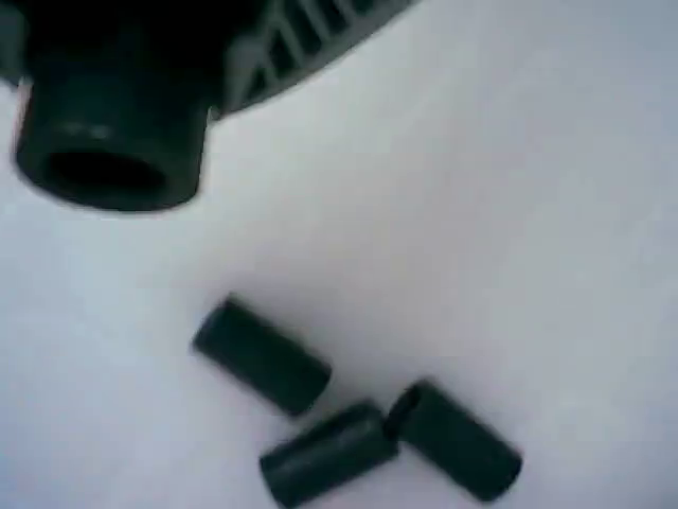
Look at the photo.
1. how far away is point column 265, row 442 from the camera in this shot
Approximately 256 millimeters.
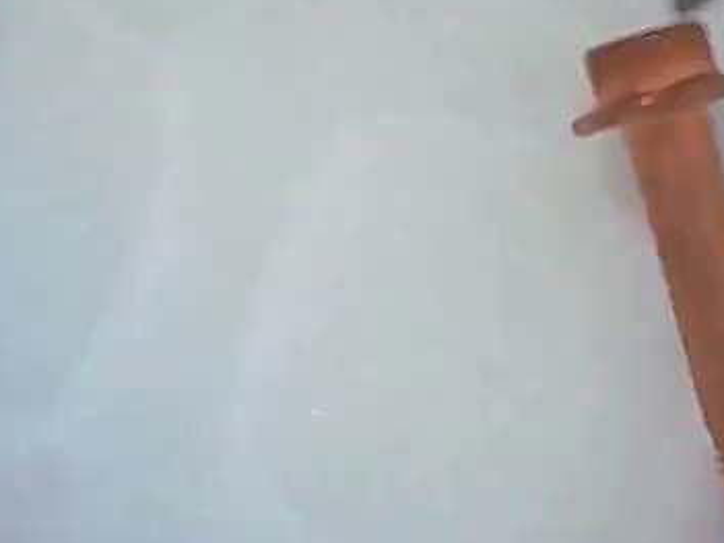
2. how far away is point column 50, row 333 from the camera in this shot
Approximately 239 millimeters.
